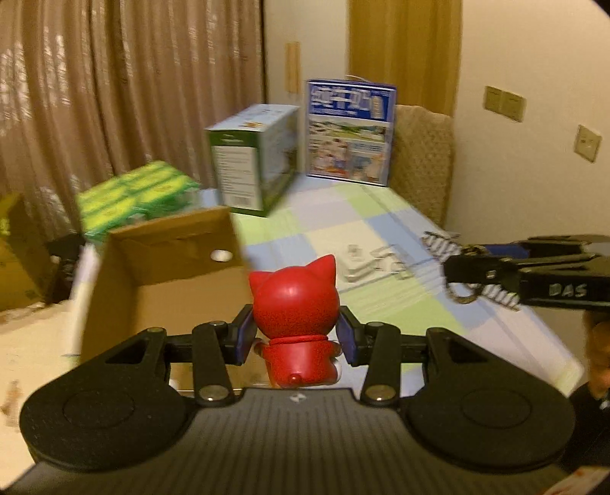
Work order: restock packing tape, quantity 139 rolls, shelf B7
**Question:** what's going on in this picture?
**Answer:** A black gripper is at a red figurine with pointed ears, with a checked tabletop, several boxes, a curtain and another black device at the right behind it.

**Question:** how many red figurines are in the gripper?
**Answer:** There is one red figurine in the gripper.

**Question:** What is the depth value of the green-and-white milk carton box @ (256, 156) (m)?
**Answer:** ~0.554 m.

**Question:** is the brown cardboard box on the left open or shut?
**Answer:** The brown cardboard box is open.

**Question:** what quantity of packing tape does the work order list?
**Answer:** The work order lists 139 rolls of packing tape.

